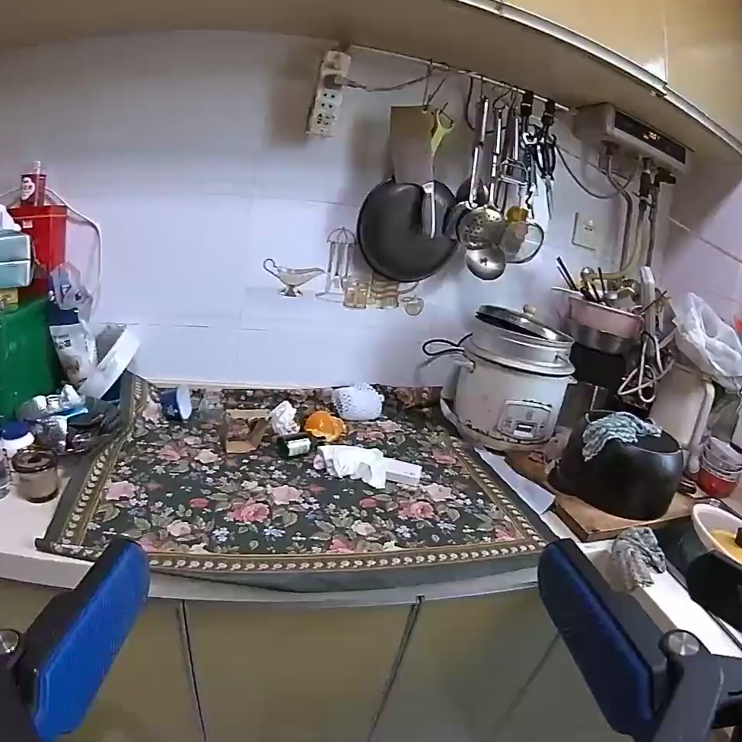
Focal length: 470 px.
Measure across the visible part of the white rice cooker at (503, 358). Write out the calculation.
Physical size ≈ 31.4 cm
Endpoints: (480, 307), (542, 444)
Apparent size = √((542 - 480)² + (444 - 307)²) = 150 px
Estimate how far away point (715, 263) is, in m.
0.90
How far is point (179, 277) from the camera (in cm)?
90.7
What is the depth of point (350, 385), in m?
1.09
